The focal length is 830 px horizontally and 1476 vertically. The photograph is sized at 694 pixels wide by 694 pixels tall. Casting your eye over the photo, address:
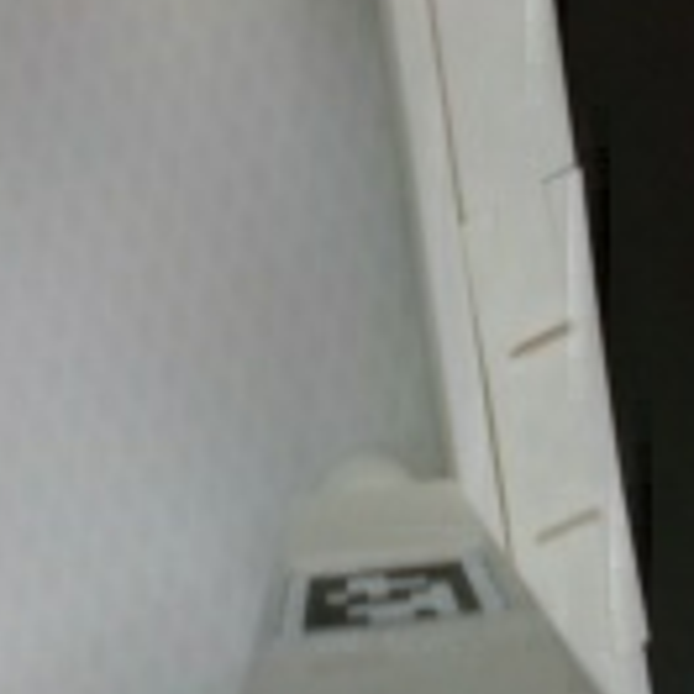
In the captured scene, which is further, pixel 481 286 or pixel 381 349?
pixel 381 349

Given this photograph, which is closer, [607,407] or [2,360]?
[607,407]

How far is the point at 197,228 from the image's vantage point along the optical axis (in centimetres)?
17.0

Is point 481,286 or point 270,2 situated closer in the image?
point 481,286

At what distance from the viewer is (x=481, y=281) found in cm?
14.3

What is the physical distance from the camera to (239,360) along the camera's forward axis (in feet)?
0.558

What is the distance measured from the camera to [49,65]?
17.0cm

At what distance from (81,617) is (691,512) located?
0.416ft

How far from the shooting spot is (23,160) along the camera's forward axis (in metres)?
0.171

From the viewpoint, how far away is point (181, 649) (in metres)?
0.172

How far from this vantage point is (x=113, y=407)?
171 mm

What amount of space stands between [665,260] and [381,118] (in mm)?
60

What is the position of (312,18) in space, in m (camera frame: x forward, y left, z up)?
(0.167, 0.007, 0.037)

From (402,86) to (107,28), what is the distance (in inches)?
2.50

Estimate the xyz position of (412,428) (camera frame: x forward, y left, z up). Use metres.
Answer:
(0.169, -0.013, -0.009)

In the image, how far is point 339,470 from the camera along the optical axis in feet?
0.554

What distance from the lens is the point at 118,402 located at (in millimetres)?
171

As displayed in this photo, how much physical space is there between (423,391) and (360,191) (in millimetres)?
26

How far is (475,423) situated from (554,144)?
0.030 meters

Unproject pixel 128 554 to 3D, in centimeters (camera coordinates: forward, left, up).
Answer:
(17.2, 4.5, -2.4)
